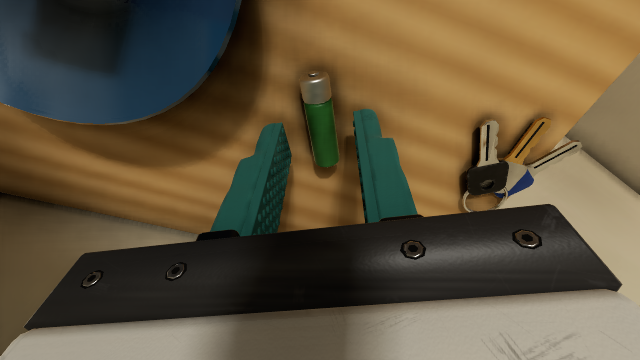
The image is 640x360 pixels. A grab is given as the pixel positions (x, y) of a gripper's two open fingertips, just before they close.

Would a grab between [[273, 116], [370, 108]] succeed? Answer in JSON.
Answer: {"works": true}

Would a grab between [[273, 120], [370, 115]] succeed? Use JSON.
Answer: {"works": true}

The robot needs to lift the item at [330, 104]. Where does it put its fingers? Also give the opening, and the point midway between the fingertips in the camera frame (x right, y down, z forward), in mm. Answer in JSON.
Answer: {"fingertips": [[288, 121], [356, 112]], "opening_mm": 37, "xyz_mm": [1, -33, 160]}

